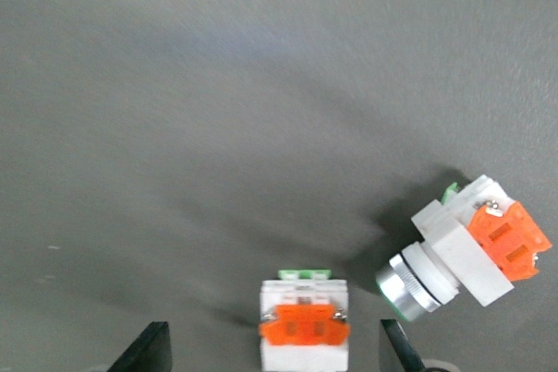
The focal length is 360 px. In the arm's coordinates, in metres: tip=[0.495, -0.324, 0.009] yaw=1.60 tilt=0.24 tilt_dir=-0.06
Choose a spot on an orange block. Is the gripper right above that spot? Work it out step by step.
Orange block: at (510, 237)
Where the gripper would land: (275, 344)
Offset right in the image ≈ 0.089 m
Offset up in the image ≈ 0.058 m
Image right, in the arm's axes = (cos(yaw), sin(yaw)) = (cos(1.60), sin(1.60)) = (-0.029, 1.000)
Image up, in the arm's axes = (-sin(yaw), cos(yaw)) = (-1.000, -0.029)
Move = offset right × image right + offset up × image up = 0.089 × (-0.029, 1.000) + 0.058 × (-1.000, -0.029) = (-0.061, 0.087) m
Target = tip + move = (0.495, -0.324) + (-0.061, 0.087) = (0.434, -0.237) m
Distance to move = √((-0.061)² + 0.087²) = 0.106 m
Lined up (within 0.02 m)? 0.106 ≥ 0.02, so no
